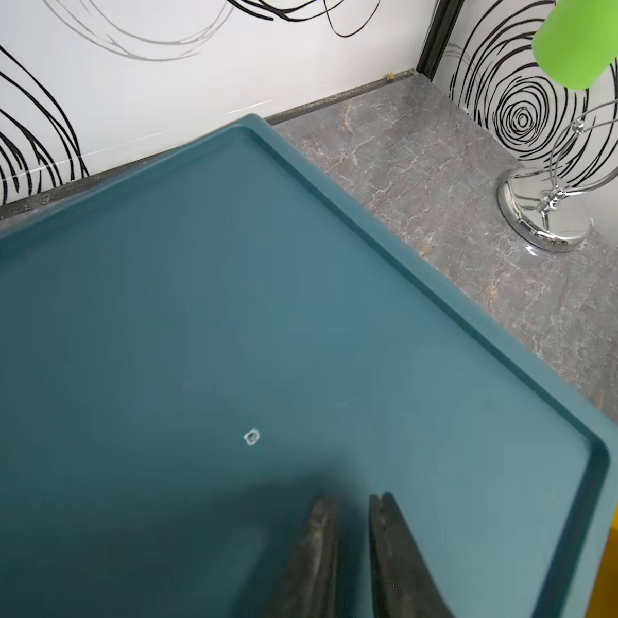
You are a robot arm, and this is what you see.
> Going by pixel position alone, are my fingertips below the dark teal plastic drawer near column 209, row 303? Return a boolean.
True
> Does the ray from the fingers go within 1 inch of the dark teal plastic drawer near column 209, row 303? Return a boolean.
False
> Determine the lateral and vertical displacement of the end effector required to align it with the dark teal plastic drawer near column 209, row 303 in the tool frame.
Left: 5.0 cm and up: 3.6 cm
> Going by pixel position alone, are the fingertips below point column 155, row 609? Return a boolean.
False
